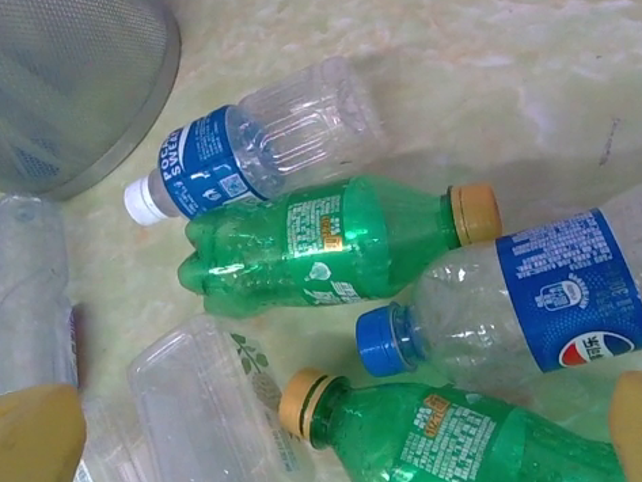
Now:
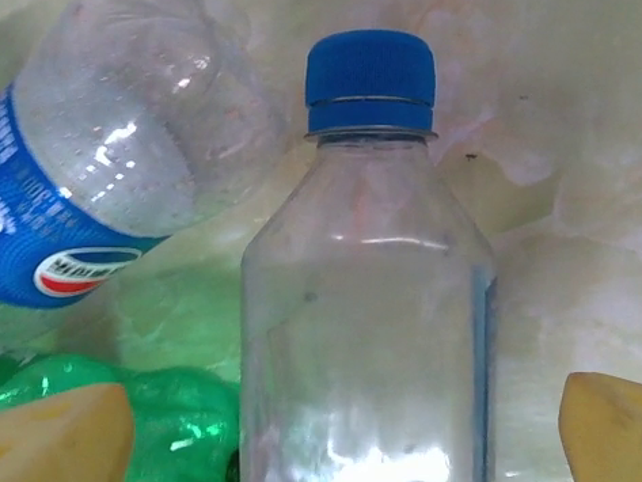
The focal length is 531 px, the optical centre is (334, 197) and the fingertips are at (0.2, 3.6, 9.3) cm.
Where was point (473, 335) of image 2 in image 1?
out of view
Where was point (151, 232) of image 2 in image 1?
out of view
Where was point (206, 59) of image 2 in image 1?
out of view
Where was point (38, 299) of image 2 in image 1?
[551, 359]
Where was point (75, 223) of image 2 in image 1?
[630, 315]
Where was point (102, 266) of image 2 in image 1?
[605, 352]
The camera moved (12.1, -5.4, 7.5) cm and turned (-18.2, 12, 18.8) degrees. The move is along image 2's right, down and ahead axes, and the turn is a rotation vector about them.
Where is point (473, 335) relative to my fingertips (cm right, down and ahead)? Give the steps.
Same point in image 1: out of view, so can't triangulate
Estimated depth ~ 10.0 cm
Right of the camera = (x - centre x) * depth / focal length = (473 - 334) * 10.0 / 531 = 2.6 cm
Down from the camera = (y - centre y) * depth / focal length = (335 - 197) * 10.0 / 531 = 2.6 cm
Offset = (right, down, depth) - fingertips = (2.6, 2.6, 10.0) - (0.2, 3.6, 9.3) = (2.4, -1.0, 0.7) cm
Would closing now pinch that exact spot? maybe
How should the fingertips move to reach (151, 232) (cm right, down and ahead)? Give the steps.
Same point in image 1: out of view, so can't triangulate
Estimated depth ~ 13.1 cm
Right of the camera = (x - centre x) * depth / focal length = (151 - 334) * 13.1 / 531 = -4.5 cm
Down from the camera = (y - centre y) * depth / focal length = (232 - 197) * 13.1 / 531 = 0.9 cm
Offset = (right, down, depth) - fingertips = (-4.5, 0.9, 13.1) - (0.2, 3.6, 9.3) = (-4.7, -2.7, 3.8) cm
Would closing now pinch that exact spot? no
